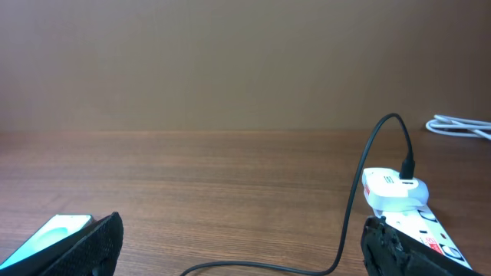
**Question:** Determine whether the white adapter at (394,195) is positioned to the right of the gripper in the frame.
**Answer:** yes

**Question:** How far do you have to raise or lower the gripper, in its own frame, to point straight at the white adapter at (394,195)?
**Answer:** It's 4.7 inches down.

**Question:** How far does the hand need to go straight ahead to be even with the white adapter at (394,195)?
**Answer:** The white adapter at (394,195) is 6.9 inches ahead.

